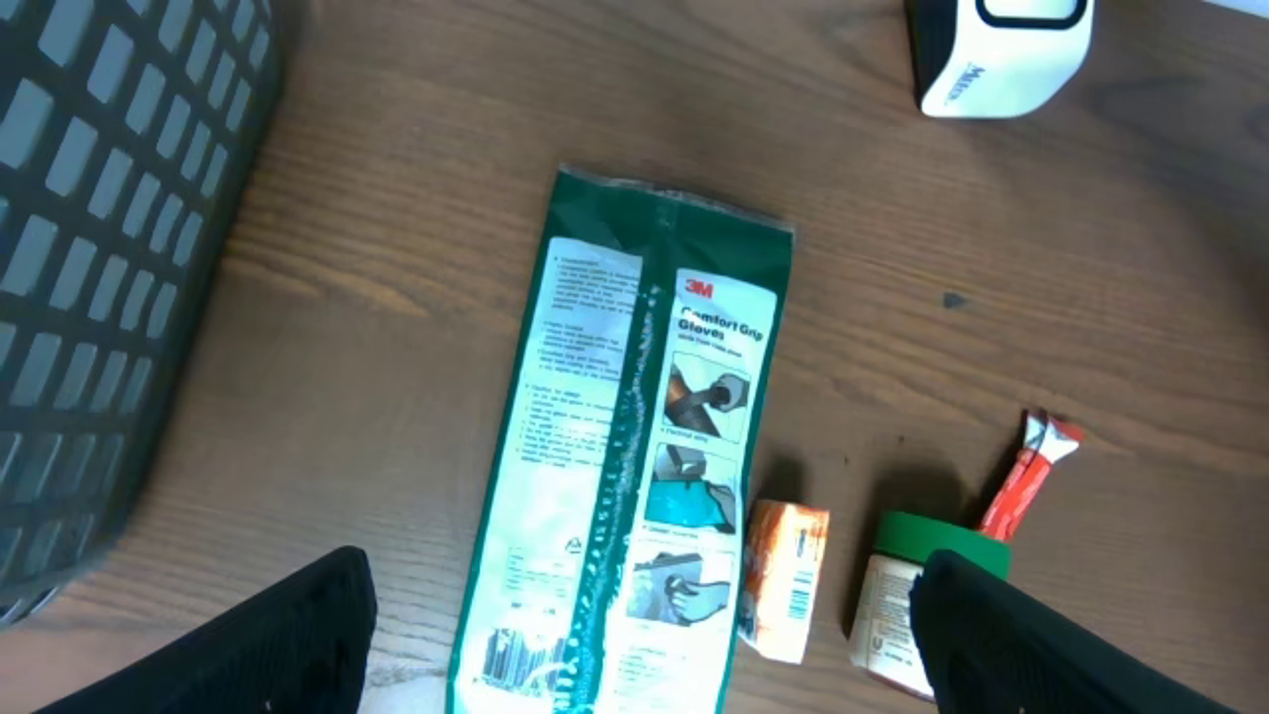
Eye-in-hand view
If the camera pans right, does the green-lidded jar leave the frame earlier or later than whatever is at the centre right now? -> later
If the green-lidded jar tows the green glove package behind it, which way is the pair heading in the image, left or right? -> right
